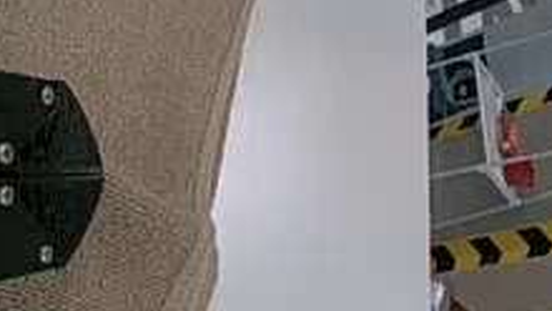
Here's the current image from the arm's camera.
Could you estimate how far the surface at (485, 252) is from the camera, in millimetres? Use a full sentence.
In camera coordinates, the surface at (485, 252) has a depth of 2163 millimetres.
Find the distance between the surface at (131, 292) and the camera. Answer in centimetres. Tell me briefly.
The surface at (131, 292) is at a depth of 22.0 centimetres.
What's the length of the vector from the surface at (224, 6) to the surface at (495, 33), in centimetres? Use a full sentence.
In the real scene, the surface at (224, 6) and the surface at (495, 33) are separated by 265.8 centimetres, point to point.
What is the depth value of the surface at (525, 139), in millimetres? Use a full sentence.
Seen from the camera, the surface at (525, 139) lies at a depth of 2280 millimetres.
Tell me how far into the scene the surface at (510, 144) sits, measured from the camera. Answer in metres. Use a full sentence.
From the viewpoint of this photo, the surface at (510, 144) is 2.044 metres away.
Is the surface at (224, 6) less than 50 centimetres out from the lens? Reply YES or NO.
YES.
